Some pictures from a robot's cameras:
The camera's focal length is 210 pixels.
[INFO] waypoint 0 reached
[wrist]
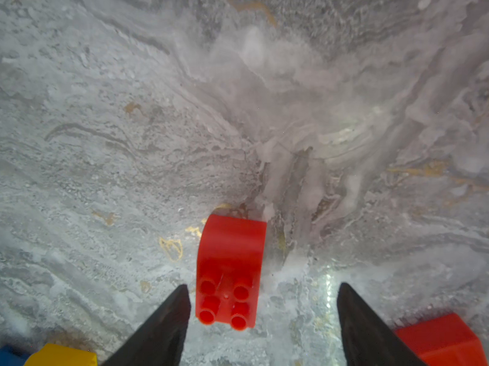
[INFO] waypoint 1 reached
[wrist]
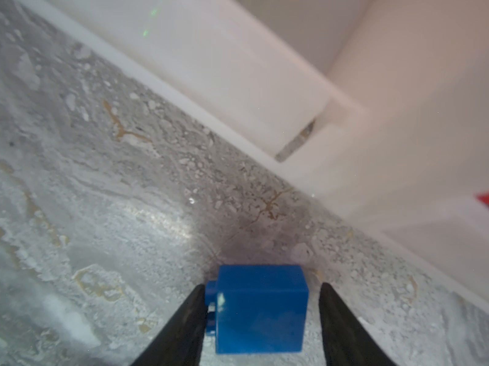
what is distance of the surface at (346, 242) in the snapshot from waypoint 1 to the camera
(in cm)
9.4 cm.

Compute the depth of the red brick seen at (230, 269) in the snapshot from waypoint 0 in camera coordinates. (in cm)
Approximately 10.1 cm.

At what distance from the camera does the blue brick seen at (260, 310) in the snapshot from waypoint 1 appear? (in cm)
It's roughly 8.6 cm from the lens.

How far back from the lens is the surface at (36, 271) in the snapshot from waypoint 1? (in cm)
About 10.1 cm.

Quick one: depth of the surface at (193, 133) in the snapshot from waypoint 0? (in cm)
It's 10.7 cm away.

